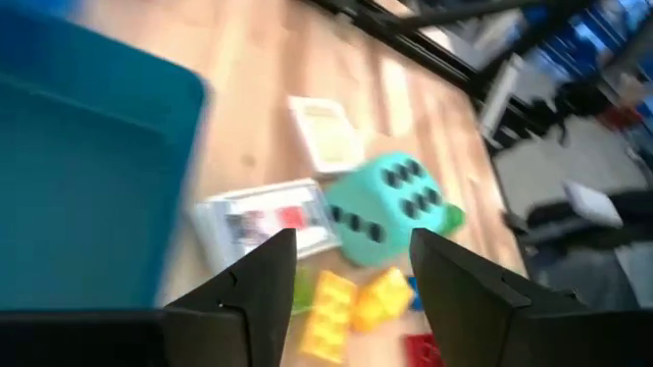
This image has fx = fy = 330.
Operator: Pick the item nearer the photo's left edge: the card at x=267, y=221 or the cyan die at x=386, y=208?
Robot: the card
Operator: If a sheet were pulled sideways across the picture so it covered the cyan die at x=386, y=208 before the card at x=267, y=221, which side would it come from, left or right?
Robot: right
